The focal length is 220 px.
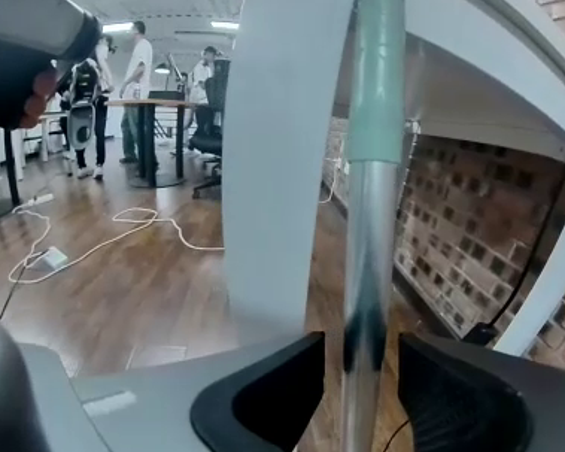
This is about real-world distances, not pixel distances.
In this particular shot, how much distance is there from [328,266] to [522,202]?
2.828 ft

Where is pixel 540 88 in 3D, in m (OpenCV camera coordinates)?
(0.184, -0.111, 0.080)

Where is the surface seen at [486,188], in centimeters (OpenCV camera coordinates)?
(55.3, -10.8, 44.9)

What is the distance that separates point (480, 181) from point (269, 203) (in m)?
0.671

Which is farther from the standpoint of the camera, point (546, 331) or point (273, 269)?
point (546, 331)

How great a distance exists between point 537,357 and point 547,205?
0.371 meters

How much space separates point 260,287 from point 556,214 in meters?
0.589

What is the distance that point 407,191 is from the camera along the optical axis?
2.812ft

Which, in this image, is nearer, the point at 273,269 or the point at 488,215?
the point at 273,269

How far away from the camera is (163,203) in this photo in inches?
67.64

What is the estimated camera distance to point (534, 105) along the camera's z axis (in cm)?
8.7

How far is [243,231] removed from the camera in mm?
127

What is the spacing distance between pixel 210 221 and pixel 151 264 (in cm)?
51.5

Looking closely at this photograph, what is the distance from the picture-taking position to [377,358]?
8.7cm

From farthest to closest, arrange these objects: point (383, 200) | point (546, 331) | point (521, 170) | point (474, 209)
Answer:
1. point (474, 209)
2. point (521, 170)
3. point (546, 331)
4. point (383, 200)

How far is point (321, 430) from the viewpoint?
446 mm

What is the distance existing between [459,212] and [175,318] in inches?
39.95

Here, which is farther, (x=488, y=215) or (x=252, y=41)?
(x=488, y=215)

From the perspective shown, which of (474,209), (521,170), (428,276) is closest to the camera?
(521,170)

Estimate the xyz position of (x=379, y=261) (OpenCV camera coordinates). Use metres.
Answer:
(0.039, 0.015, 0.085)

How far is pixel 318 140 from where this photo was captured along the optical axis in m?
0.104

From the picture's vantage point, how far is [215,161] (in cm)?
289.9

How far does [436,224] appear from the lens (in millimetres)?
671
